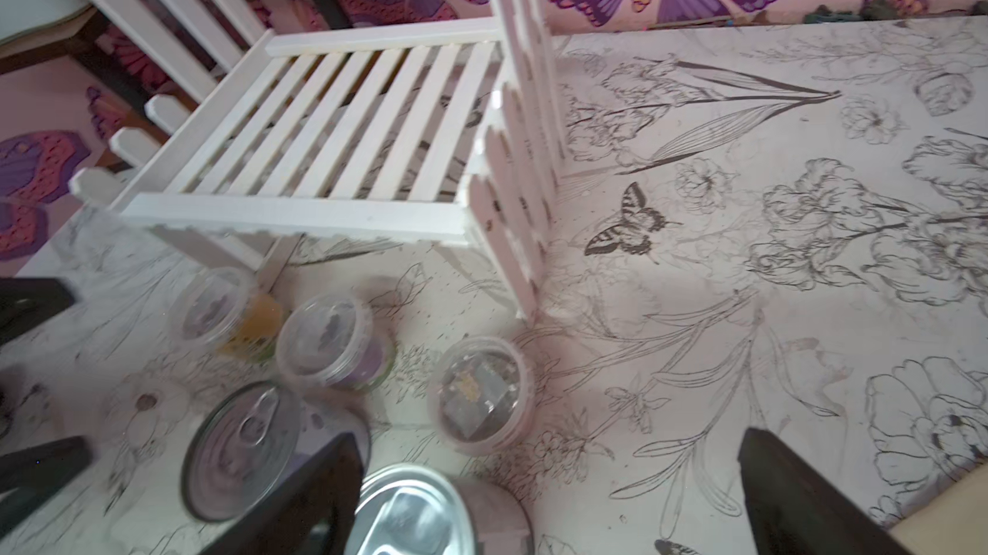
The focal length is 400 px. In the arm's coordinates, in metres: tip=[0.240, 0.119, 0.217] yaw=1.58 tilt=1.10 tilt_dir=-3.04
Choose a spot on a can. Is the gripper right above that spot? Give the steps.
Can: at (266, 429)
Spot straight below the gripper: (611, 511)
Gap right in the picture ~ -0.207 m
Gap up in the picture ~ 0.036 m
Picture right, in the arm's axes = (cos(yaw), sin(yaw)) = (cos(1.58), sin(1.58)) = (-0.009, 1.000)
Picture up, in the arm's axes = (-sin(yaw), cos(yaw)) = (-1.000, -0.009)
Move = gap right * picture right + gap up * picture up = -0.207 * (-0.009, 1.000) + 0.036 * (-1.000, -0.009) = (-0.034, -0.207) m
Target = tip + move = (0.240, 0.119) + (-0.034, -0.207) = (0.206, -0.088) m
Distance to move = sqrt((-0.034)**2 + (-0.207)**2) = 0.210 m
Lined up (within 0.02 m)? 0.210 >= 0.02, so no
